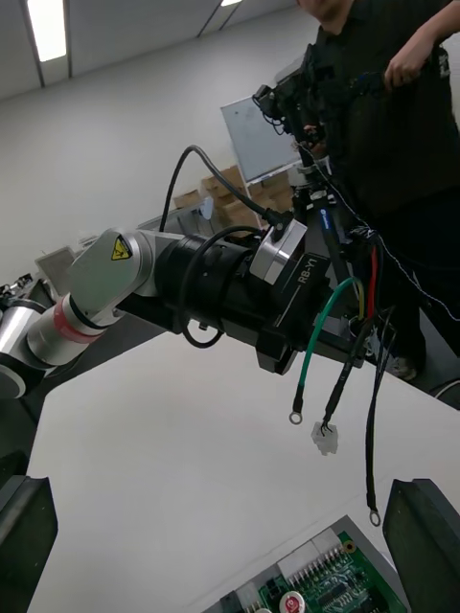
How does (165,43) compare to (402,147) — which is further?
(165,43)

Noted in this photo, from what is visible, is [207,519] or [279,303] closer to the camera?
[279,303]

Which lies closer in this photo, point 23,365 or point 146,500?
point 23,365

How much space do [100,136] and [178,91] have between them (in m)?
1.24

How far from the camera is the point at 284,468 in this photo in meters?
0.56

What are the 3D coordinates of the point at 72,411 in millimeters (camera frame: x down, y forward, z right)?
(283, 1022, -415)

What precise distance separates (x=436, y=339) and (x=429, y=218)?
0.83m

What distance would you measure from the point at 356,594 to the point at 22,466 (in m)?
2.09

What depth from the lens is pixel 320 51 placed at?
35.07 inches

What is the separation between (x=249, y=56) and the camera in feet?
17.20

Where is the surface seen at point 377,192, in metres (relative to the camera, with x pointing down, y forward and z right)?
(-0.415, 1.345, 0.547)

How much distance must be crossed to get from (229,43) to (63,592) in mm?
6145

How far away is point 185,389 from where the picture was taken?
0.90 metres

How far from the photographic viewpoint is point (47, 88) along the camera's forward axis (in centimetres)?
459.8

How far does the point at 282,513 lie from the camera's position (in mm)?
492

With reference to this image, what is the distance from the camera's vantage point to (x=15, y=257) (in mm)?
4738

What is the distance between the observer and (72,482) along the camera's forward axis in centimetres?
73.1
